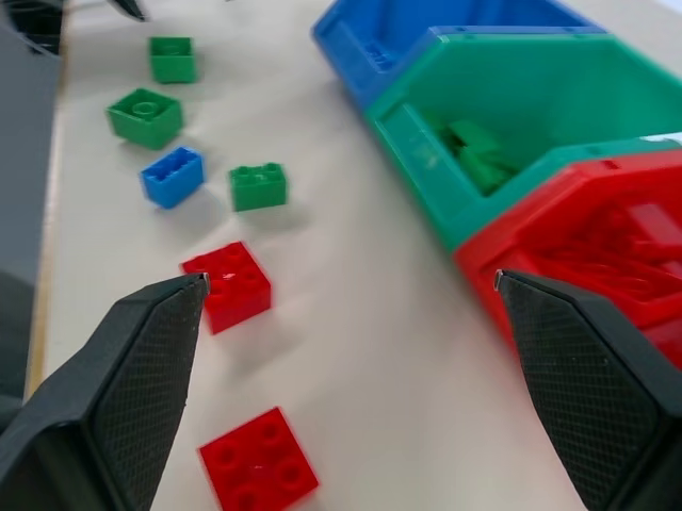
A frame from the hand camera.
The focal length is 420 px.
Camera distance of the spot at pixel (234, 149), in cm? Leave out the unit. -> 28.6
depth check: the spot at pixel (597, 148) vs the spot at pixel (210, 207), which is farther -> spot at pixel (210, 207)
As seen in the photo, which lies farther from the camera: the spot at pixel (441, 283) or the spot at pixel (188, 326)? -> spot at pixel (441, 283)
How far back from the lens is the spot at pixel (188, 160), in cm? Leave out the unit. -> 24.9
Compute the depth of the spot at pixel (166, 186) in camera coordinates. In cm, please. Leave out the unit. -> 23.2
